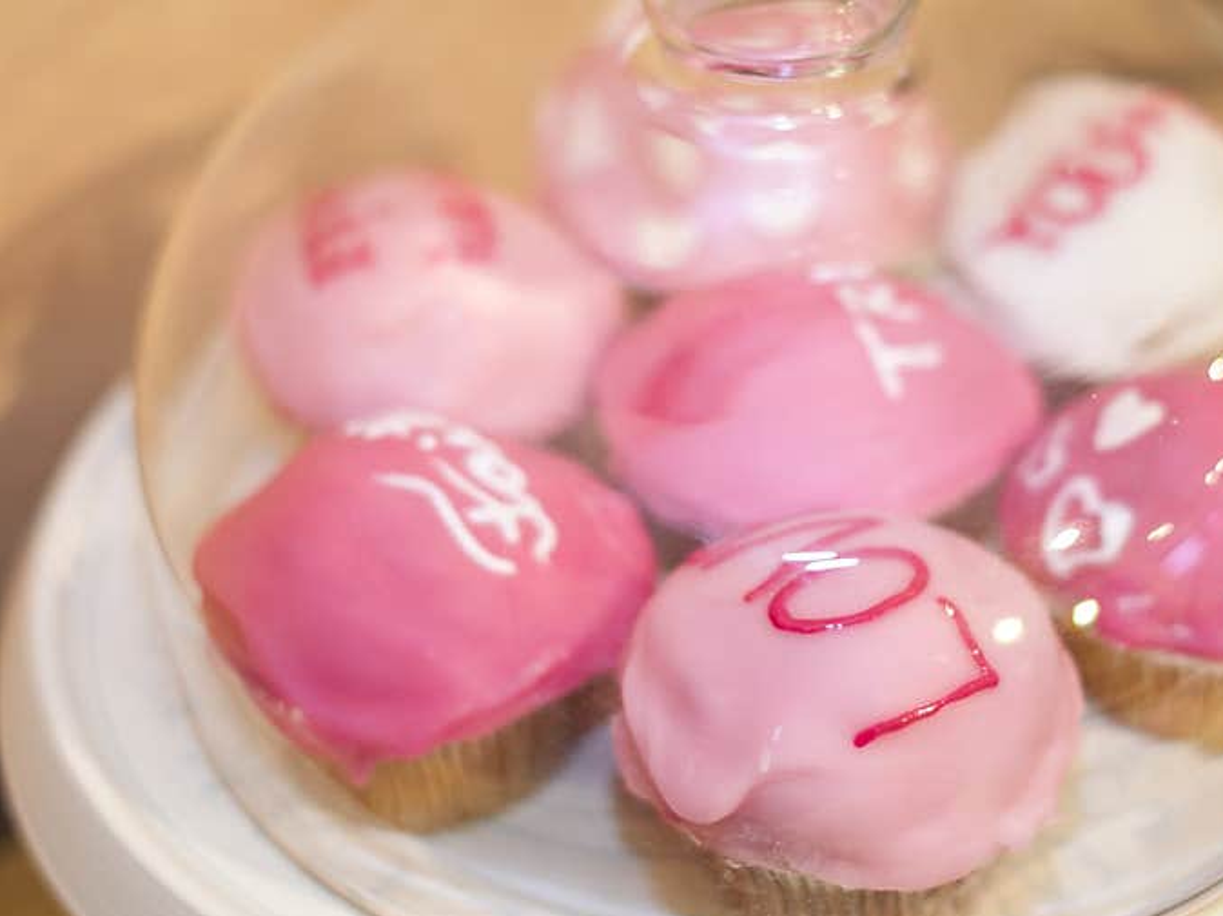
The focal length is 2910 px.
- Tell me the width of the heart decoration on icing at pixel [1073, 532] in the real world. (in cm) Leave out the unit.
= 1.6
